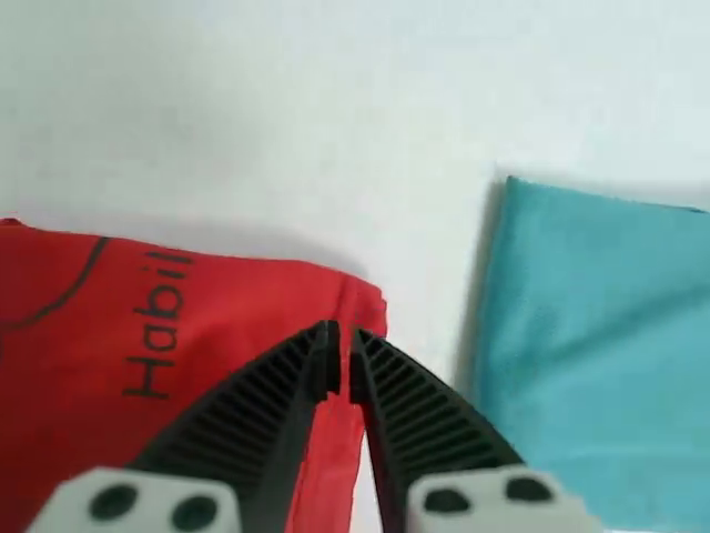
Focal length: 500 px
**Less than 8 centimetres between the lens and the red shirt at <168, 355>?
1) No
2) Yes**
1

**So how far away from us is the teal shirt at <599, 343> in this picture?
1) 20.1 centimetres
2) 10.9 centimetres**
1

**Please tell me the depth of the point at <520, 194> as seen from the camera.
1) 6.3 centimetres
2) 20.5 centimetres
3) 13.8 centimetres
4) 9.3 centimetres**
2

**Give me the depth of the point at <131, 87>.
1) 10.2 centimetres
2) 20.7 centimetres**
2

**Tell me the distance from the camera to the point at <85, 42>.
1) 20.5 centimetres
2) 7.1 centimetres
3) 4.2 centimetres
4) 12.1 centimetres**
1

